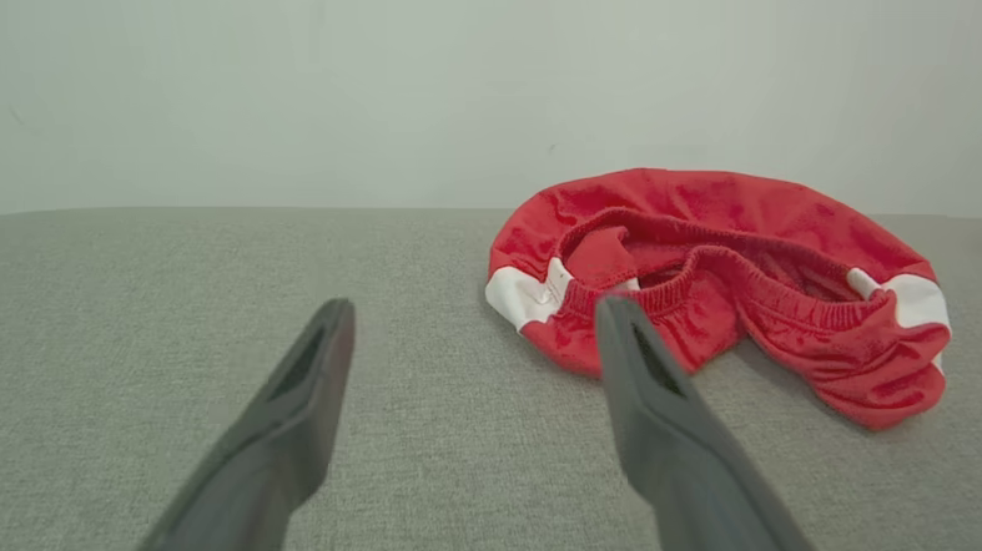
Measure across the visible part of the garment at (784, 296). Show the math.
Physical size: about 21.6 cm
Opposite edges: (495, 242), (948, 328)
Size in pixels = sqrt((948 - 495)^2 + (328 - 242)^2) = 461 px
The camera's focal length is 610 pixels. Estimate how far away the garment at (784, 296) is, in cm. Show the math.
Distance = focal length * physical size / size in pixels = 610 * 21.6 / 461 = 28.6 cm
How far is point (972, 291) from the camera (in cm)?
40.4
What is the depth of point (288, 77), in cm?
63.2
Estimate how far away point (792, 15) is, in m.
0.65
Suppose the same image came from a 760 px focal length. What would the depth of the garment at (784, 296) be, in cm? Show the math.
Distance = focal length * physical size / size in pixels = 760 * 21.6 / 461 = 35.6 cm
